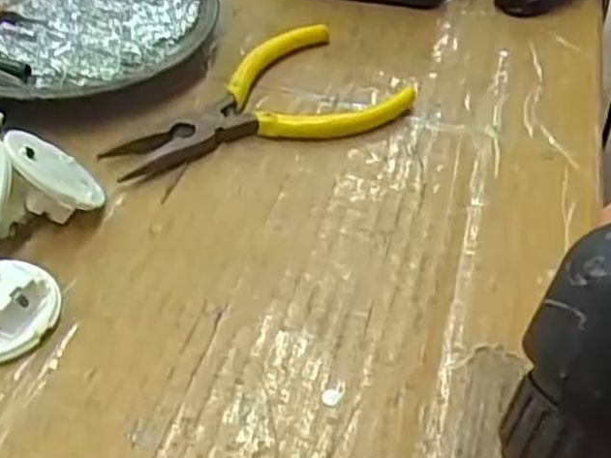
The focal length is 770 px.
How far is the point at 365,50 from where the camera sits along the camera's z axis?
35.4 centimetres

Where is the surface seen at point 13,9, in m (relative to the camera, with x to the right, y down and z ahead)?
(-0.134, -0.101, 0.351)

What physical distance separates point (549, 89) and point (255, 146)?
0.13 metres

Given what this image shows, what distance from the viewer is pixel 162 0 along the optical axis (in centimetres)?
36.6

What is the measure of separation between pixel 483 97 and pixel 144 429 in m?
0.20

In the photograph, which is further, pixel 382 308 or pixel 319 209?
pixel 319 209

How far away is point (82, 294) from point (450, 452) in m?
0.12

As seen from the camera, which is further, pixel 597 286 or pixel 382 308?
pixel 382 308

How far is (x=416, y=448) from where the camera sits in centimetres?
21.8

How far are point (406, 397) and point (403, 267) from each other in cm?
5.1

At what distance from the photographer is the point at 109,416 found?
0.22m

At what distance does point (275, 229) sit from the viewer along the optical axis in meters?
0.27

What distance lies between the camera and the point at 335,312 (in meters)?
0.25

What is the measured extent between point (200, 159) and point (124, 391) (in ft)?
0.33

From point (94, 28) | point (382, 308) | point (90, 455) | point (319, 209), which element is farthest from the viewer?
point (94, 28)

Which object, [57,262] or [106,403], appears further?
[57,262]

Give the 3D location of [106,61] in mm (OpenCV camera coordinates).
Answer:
(-87, -73, 335)

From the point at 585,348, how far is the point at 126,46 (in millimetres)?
283

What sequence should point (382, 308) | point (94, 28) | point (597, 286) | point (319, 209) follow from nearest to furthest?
point (597, 286) < point (382, 308) < point (319, 209) < point (94, 28)

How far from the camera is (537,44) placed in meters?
0.36

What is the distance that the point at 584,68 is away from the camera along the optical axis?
35.4cm

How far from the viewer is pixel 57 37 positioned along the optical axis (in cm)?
34.3

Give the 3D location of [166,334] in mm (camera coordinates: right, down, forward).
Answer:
(-43, 33, 239)
